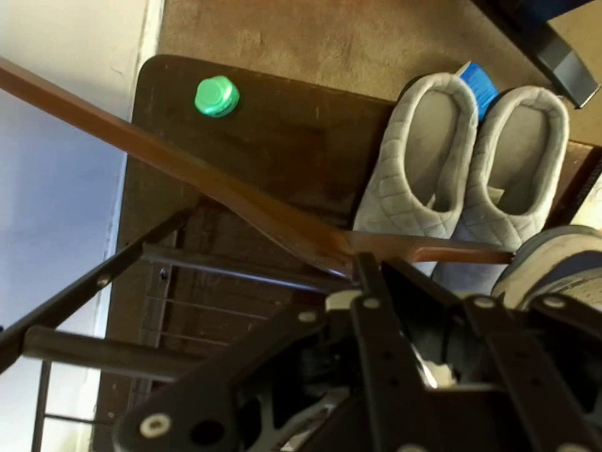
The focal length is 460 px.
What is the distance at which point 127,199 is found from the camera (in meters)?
0.518

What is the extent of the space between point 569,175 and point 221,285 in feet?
1.391

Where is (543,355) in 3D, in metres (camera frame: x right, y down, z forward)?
(0.050, 0.027, 0.095)

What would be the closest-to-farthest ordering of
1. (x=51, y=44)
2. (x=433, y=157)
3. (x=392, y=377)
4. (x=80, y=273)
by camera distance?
1. (x=392, y=377)
2. (x=433, y=157)
3. (x=51, y=44)
4. (x=80, y=273)

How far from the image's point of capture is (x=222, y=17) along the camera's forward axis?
3.965 feet

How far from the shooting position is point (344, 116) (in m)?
0.504

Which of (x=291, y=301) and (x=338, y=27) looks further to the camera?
(x=338, y=27)

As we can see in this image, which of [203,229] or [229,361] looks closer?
[229,361]

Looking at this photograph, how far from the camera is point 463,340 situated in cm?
10.3

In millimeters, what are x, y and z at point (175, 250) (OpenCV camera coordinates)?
(-99, 20, 363)

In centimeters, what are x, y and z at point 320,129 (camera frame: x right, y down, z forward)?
(2.1, -10.6, 50.6)

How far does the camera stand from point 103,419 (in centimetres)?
56.6

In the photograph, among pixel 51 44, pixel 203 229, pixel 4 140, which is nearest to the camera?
pixel 203 229

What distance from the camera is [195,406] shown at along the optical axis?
0.287ft

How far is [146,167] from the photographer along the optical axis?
0.510 m

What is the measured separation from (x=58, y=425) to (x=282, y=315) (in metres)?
1.333

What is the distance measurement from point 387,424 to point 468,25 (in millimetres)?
1355

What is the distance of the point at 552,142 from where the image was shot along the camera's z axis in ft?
1.581

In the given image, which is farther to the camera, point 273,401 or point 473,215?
point 473,215

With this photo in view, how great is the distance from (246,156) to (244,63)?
81.0cm

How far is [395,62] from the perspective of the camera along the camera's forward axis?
49.00 inches

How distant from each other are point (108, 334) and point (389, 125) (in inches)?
15.75

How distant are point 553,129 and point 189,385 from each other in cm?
50.1
